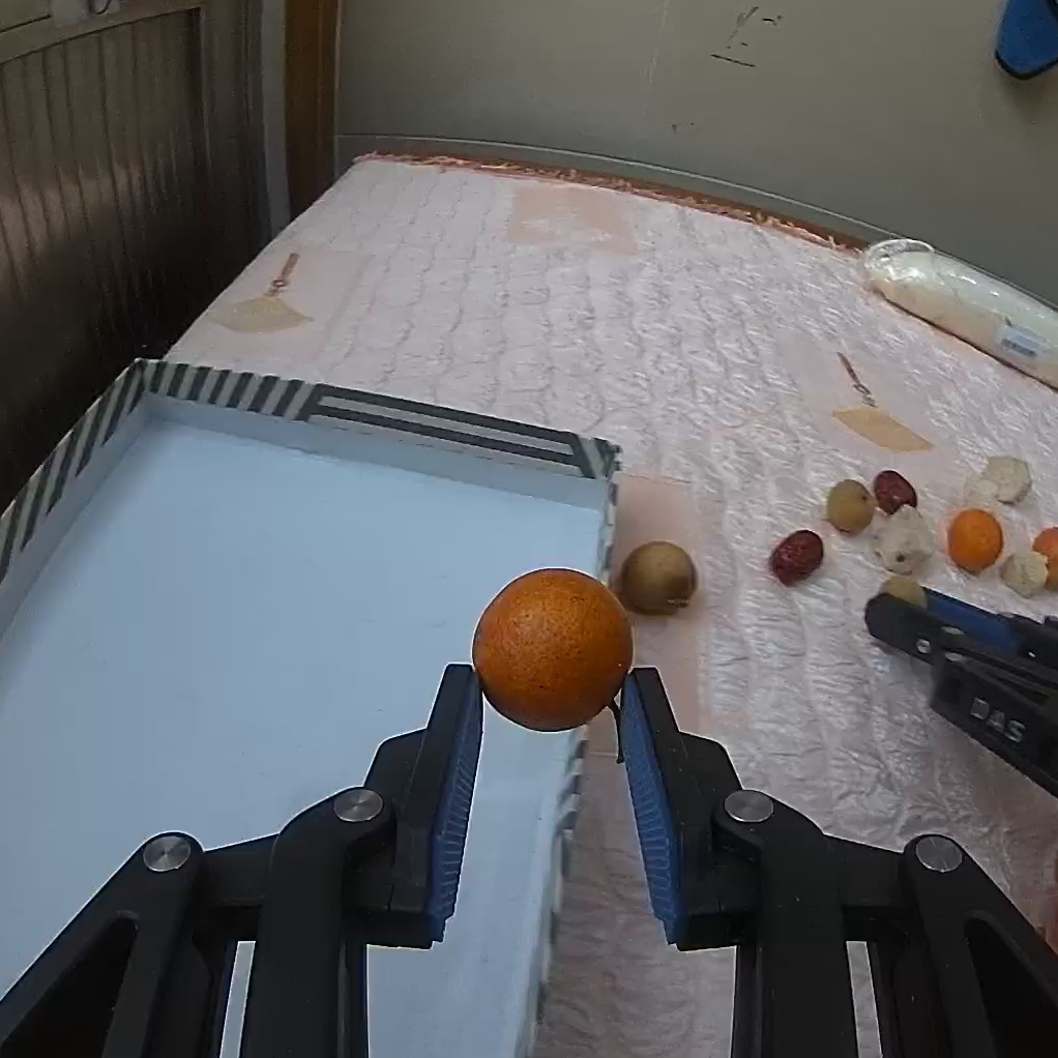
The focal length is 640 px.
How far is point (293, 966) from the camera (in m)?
0.052
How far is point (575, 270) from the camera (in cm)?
41.9
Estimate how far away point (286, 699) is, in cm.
19.2
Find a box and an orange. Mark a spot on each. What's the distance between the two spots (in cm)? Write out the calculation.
Box: pixel (195, 607), depth ≈ 20.7 cm
Orange: pixel (554, 648), depth ≈ 12.0 cm
Offset across the image ≈ 13.0 cm
Depth offset = 20.7 - 12.0 = 8.7 cm
Straight-line distance = sqrt(offset across the image^2 + depth offset^2) = sqrt(13.0^2 + 8.7^2) = 15.6 cm
